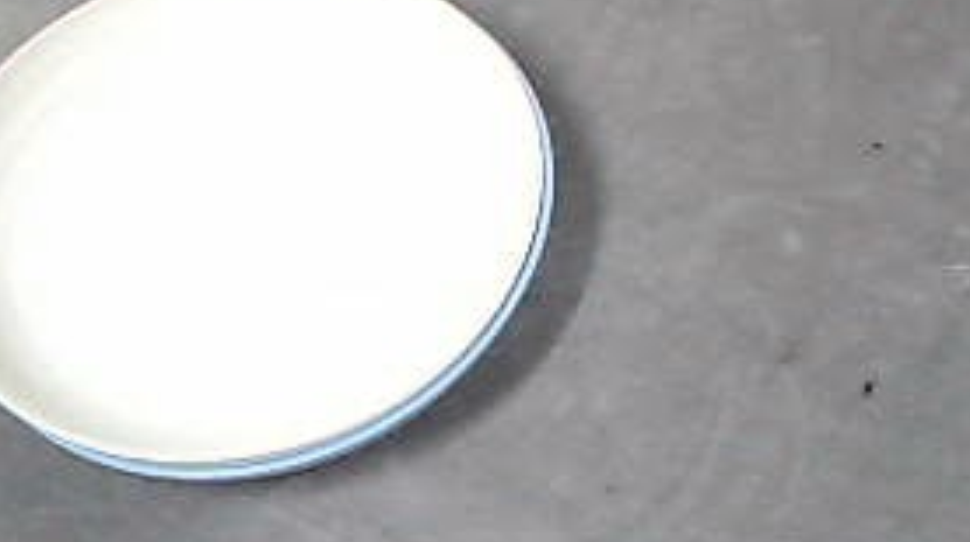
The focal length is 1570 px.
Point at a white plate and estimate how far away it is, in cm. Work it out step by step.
Location: (236, 218)
Edge pixels: (29, 421), (447, 3)
Size in pixels = √((447 − 29)² + (421 − 3)²) = 591 px
Physical size ≈ 19.7 cm
Depth = focal length × physical size ÷ size in pixels = 1570 × 19.7 ÷ 591 = 52.3 cm
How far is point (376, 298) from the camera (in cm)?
49.5
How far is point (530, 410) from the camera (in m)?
0.47
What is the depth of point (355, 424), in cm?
46.7
